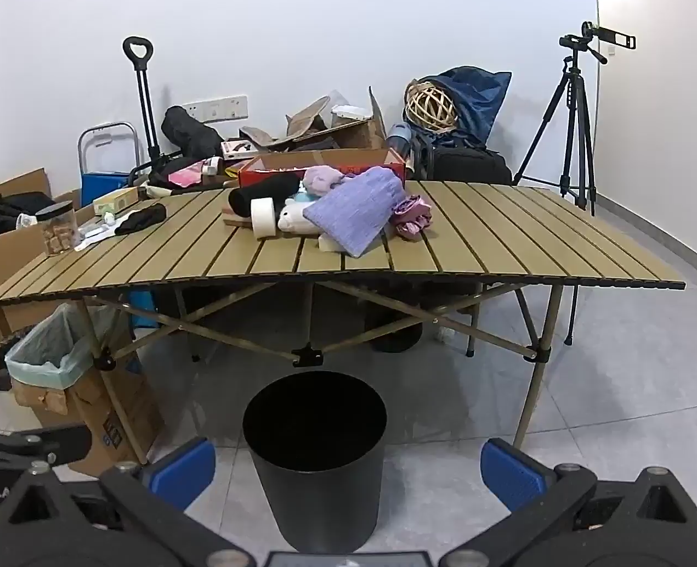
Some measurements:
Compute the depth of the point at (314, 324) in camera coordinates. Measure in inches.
About 51.9 inches.
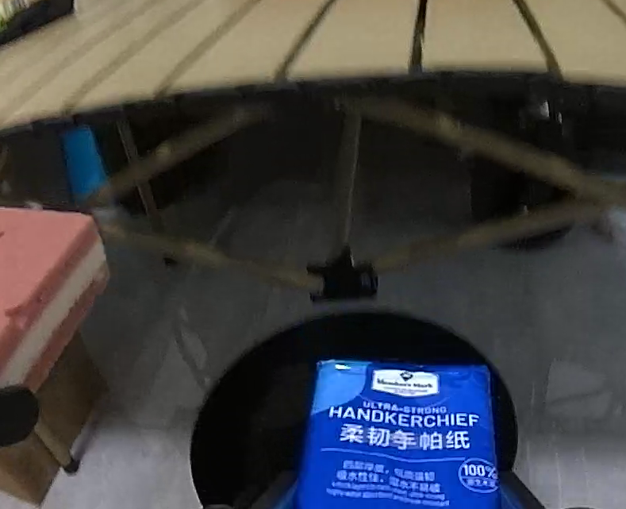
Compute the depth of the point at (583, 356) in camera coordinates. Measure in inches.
About 27.8 inches.
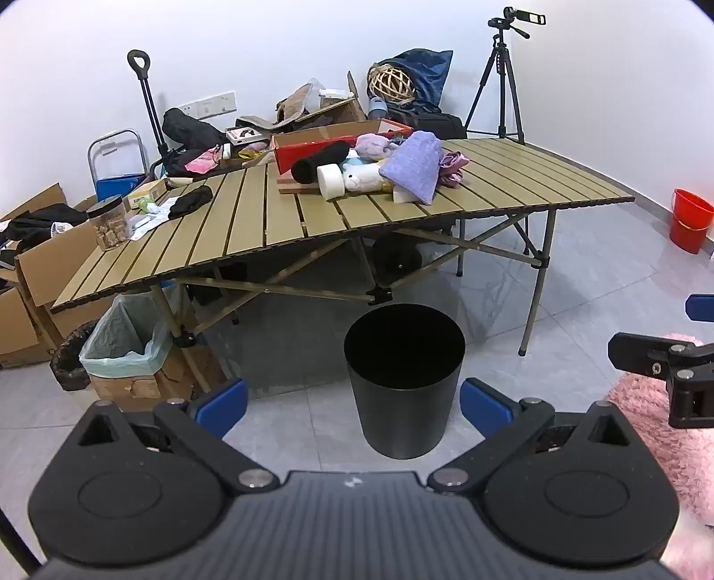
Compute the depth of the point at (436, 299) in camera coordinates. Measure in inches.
About 43.0 inches.
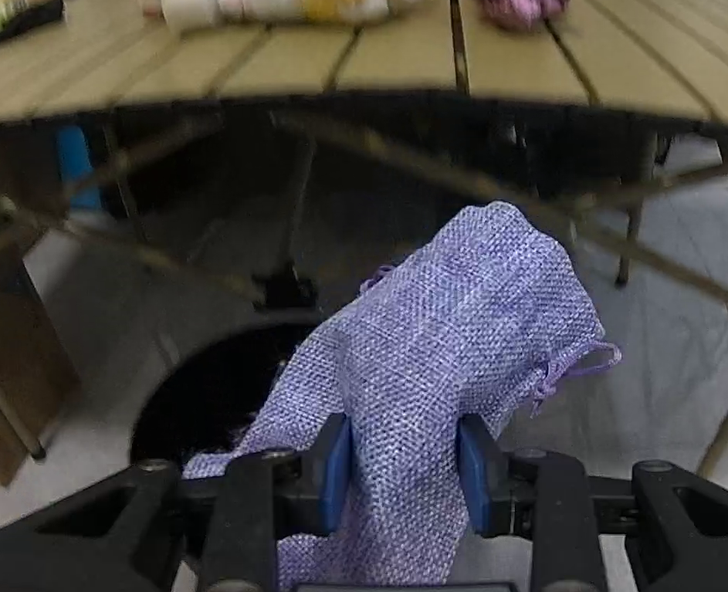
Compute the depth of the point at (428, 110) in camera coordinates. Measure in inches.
About 9.2 inches.
